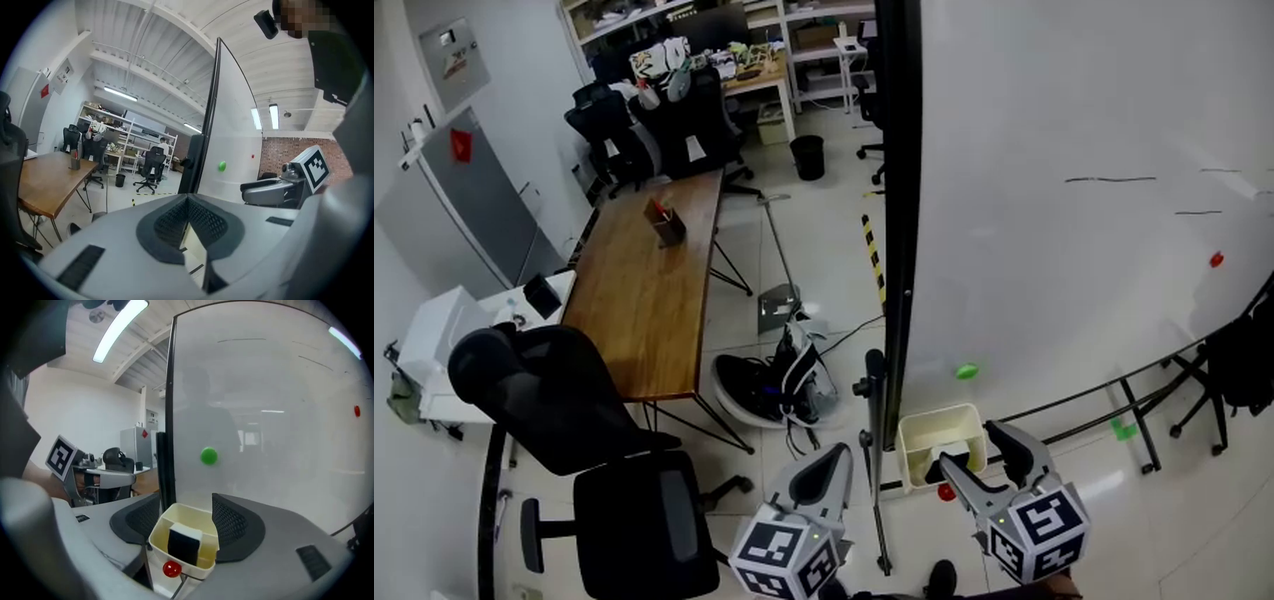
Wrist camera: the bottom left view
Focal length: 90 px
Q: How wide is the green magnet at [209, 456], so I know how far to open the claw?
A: 1.3 inches
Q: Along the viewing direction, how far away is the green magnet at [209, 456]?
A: 6.9 inches
